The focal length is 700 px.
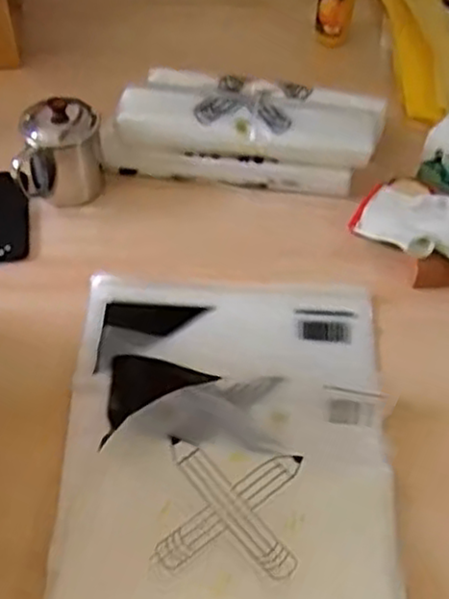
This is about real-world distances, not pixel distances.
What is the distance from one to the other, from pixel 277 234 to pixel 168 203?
13.7 cm

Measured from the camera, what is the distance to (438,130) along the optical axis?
33.42 inches

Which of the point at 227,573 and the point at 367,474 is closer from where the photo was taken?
the point at 227,573

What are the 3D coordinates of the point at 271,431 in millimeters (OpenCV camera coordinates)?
(43, 121, 635)

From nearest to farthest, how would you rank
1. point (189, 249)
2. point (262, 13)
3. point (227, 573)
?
point (227, 573), point (189, 249), point (262, 13)

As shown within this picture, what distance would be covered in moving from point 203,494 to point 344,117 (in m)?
0.463

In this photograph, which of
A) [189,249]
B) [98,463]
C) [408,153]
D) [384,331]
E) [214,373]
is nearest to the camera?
[98,463]

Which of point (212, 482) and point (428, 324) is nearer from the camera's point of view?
point (212, 482)

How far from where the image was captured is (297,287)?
2.502 ft

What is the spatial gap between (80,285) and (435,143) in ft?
1.441

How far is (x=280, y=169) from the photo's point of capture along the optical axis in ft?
2.780

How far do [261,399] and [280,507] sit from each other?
4.96 inches

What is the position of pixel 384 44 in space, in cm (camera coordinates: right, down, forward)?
(23.2, -36.7, 109.2)

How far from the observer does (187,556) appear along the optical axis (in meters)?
0.523

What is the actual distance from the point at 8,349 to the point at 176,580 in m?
0.332

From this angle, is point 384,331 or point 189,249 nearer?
point 384,331

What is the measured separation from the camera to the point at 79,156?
814 millimetres

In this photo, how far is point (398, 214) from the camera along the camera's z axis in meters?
0.792

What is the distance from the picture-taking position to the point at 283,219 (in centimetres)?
84.9

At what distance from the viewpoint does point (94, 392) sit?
0.629 m

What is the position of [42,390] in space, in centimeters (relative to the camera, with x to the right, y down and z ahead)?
(-19.1, 9.6, 72.5)

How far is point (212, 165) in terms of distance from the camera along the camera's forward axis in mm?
851

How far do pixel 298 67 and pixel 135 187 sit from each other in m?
0.376
